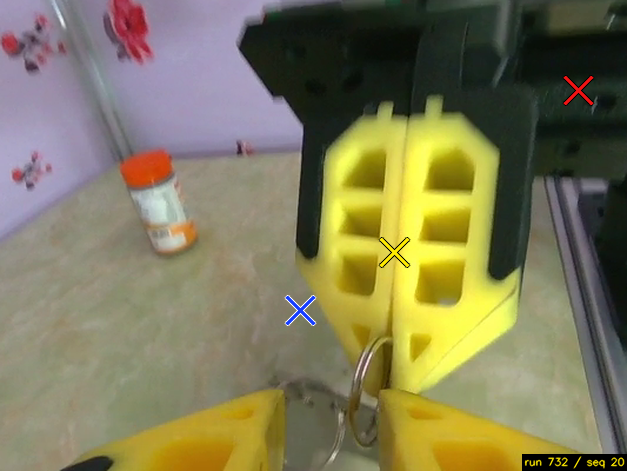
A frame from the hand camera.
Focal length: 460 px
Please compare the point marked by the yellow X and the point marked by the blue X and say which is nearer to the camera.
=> point marked by the yellow X
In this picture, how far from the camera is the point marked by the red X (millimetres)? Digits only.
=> 115
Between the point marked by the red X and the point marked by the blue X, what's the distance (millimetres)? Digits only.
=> 319
